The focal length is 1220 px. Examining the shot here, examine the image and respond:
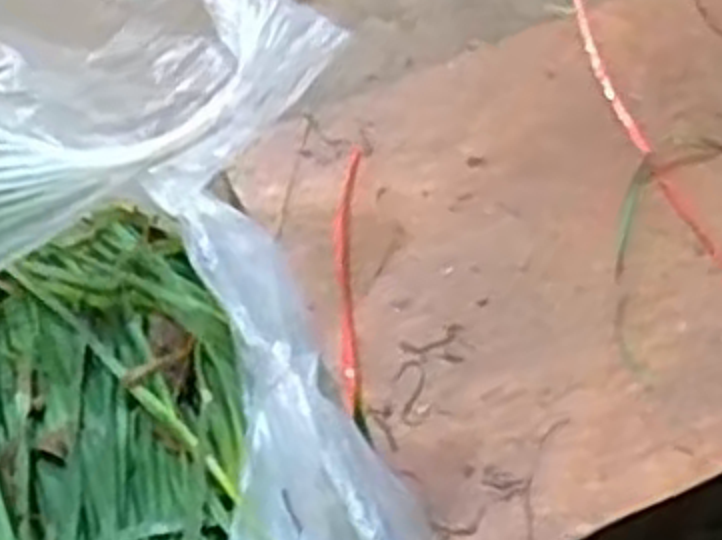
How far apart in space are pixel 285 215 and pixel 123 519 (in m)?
0.24

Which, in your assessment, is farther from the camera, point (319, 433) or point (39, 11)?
point (39, 11)

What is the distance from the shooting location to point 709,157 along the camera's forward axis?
724 mm

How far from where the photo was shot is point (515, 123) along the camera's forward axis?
750 mm

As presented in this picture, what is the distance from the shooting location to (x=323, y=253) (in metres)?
0.71

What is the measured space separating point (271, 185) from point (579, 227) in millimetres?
189

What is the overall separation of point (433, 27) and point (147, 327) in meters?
0.67

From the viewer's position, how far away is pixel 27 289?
62.0 centimetres

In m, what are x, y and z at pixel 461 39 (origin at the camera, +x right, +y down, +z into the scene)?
(0.097, -0.222, 1.176)

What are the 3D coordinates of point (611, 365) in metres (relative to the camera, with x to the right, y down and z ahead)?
(0.137, 0.052, 0.663)

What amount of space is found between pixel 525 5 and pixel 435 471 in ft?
2.20

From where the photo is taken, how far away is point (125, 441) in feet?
1.87

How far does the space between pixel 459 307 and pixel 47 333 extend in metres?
0.22

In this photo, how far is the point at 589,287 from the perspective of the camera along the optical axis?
0.68m

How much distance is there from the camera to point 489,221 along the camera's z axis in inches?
28.14

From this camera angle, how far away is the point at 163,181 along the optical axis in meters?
0.54

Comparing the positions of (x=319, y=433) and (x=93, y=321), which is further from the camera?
(x=93, y=321)

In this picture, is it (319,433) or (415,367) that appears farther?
(415,367)

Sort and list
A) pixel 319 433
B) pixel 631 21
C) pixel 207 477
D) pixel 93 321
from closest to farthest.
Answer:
pixel 319 433 < pixel 207 477 < pixel 93 321 < pixel 631 21

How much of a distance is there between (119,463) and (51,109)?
164mm

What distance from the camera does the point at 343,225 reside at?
2.370 ft

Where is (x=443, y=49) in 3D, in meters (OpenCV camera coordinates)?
(0.079, -0.212, 1.171)

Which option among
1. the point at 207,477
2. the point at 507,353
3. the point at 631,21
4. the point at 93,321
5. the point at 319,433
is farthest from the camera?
the point at 631,21
